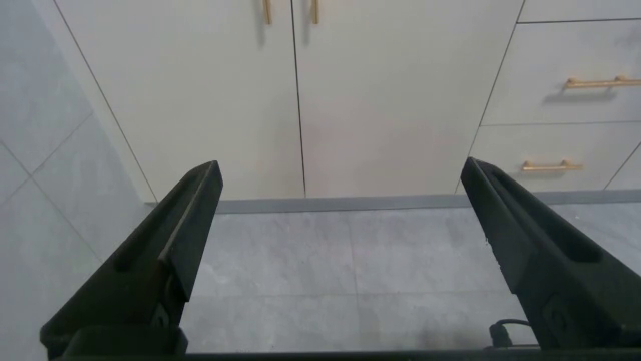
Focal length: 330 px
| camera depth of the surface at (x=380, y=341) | 75.7 cm |
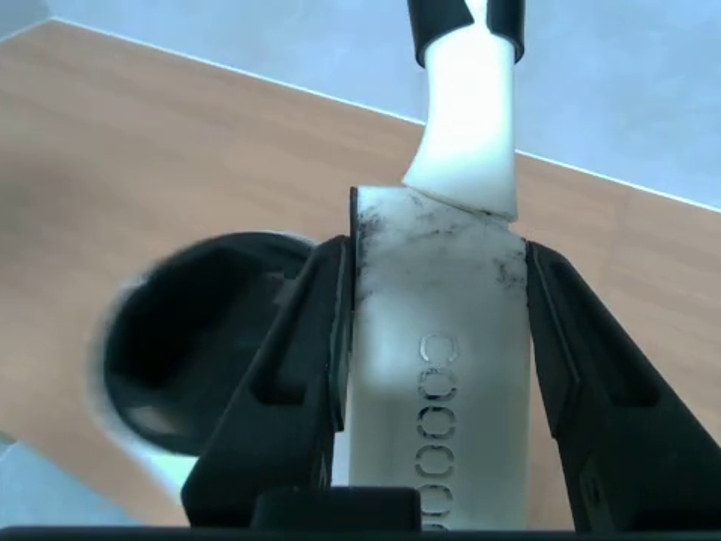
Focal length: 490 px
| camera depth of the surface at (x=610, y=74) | 52.3 cm |
